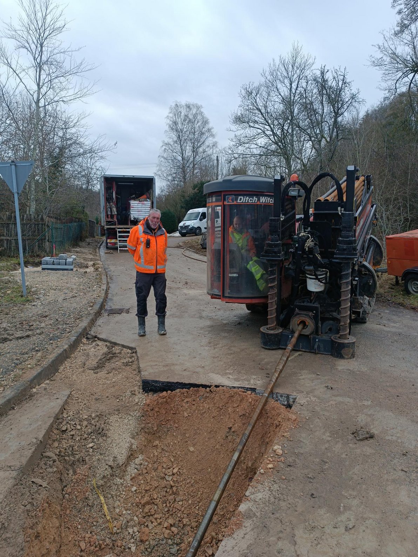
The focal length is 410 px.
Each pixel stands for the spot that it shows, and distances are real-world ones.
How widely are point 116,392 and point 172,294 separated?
5225 millimetres

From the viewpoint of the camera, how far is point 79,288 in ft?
32.8

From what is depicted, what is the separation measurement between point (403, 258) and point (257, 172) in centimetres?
2131

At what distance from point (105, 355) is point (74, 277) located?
246 inches

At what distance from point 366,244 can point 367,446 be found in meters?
4.86

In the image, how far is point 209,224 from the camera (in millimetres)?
6359

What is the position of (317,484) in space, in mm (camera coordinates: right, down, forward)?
(761, 1448, 2857)

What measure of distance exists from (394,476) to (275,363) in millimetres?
2245

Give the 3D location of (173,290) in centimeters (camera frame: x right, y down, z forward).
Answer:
(-91, 32, 1035)

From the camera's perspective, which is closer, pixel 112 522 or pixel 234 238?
pixel 112 522

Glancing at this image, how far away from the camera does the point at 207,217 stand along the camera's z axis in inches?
251

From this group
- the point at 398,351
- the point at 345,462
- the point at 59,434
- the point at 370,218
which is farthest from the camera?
the point at 370,218

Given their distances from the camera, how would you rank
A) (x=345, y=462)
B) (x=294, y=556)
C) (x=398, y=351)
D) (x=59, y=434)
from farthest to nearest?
(x=398, y=351) > (x=59, y=434) > (x=345, y=462) > (x=294, y=556)

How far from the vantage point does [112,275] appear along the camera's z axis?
1272 cm

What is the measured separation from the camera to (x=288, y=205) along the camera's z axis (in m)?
6.30

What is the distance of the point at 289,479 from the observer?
293 centimetres

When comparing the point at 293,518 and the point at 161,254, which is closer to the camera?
the point at 293,518

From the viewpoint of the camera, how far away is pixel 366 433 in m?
3.42

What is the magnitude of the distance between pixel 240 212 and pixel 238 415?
115 inches

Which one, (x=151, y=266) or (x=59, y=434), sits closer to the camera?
(x=59, y=434)

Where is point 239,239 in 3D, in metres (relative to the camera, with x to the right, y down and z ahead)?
(0.45, -0.57, 5.96)

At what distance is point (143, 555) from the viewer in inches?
121

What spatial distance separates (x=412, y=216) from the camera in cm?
1650
